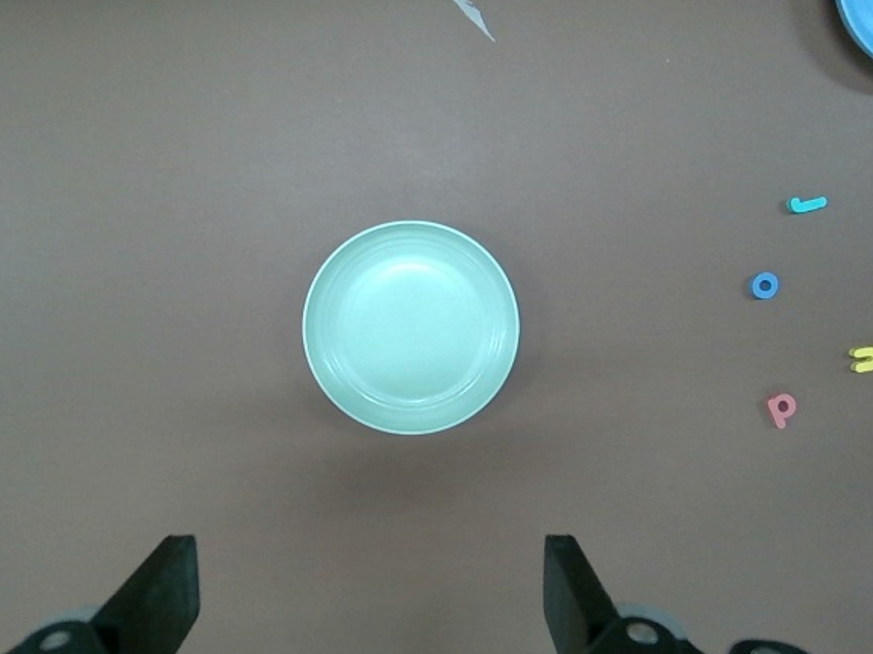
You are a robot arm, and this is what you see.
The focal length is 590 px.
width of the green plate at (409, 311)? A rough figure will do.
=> about 20 centimetres
